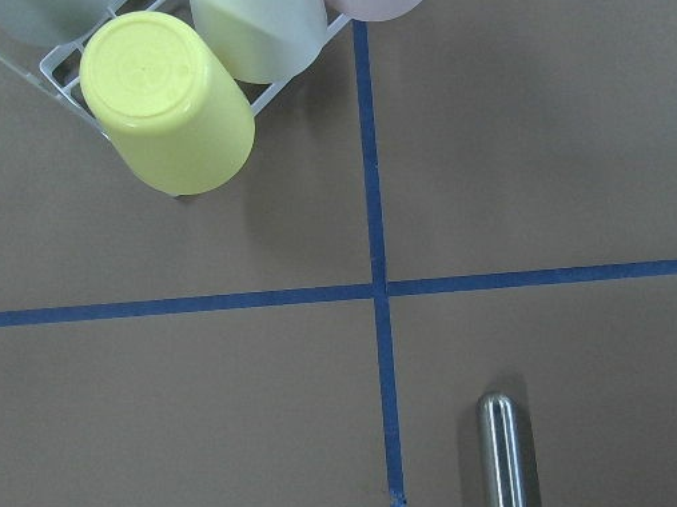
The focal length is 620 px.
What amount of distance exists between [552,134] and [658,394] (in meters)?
0.184

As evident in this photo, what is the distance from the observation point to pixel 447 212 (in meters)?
0.413

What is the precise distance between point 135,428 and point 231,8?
0.270 metres

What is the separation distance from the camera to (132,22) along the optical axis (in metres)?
0.275

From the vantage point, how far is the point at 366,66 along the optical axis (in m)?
0.430

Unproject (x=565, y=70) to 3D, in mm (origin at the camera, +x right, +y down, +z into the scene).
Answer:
(155, -125, 418)

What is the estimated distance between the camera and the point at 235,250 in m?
0.421

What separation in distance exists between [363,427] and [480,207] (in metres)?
0.164

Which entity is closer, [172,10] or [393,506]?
[393,506]

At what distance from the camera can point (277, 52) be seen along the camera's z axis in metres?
0.328

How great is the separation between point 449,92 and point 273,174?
13.2 cm

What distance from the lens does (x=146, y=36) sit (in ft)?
0.900

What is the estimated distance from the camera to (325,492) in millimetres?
397

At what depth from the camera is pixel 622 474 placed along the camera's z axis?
383mm

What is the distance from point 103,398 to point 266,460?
11.5 centimetres

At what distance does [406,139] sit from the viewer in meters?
0.421

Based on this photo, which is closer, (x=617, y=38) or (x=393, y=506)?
(x=393, y=506)

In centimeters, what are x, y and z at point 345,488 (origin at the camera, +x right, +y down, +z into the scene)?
(0.4, 15.1, 39.6)

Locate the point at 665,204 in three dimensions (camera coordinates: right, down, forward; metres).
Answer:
(0.217, -0.032, 0.402)

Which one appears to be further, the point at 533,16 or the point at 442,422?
the point at 533,16

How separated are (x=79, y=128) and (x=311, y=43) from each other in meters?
0.195
